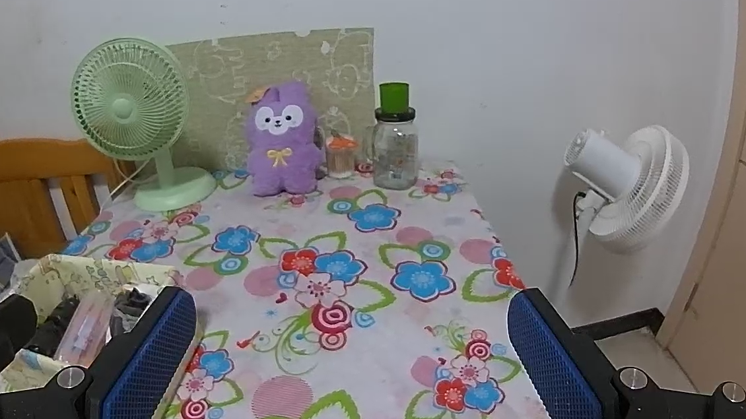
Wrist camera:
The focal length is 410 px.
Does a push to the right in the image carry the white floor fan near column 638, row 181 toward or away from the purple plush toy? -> away from
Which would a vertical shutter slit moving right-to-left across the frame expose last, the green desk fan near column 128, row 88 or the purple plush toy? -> the green desk fan
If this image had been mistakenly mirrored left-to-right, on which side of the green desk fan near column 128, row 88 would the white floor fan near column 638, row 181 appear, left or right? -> left
